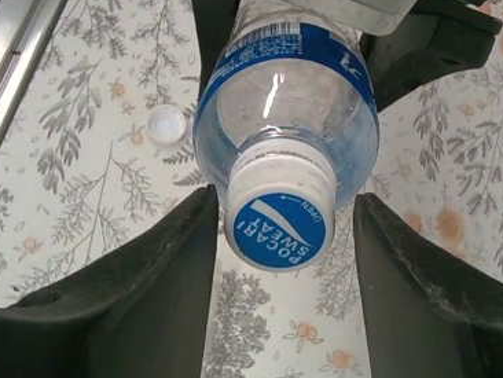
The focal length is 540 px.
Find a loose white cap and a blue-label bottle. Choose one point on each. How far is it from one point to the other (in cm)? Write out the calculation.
Loose white cap: at (168, 127), depth: about 43.3 cm
Blue-label bottle: at (289, 96), depth: about 16.4 cm
Difference in the image plane: about 9.8 cm
Depth difference = 43.3 - 16.4 = 26.9 cm
Distance = sqrt(difference in the image plane^2 + depth difference^2) = sqrt(9.8^2 + 26.9^2) = 28.6 cm
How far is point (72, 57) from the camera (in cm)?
42.6
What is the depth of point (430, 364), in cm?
7.2
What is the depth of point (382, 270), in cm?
10.7
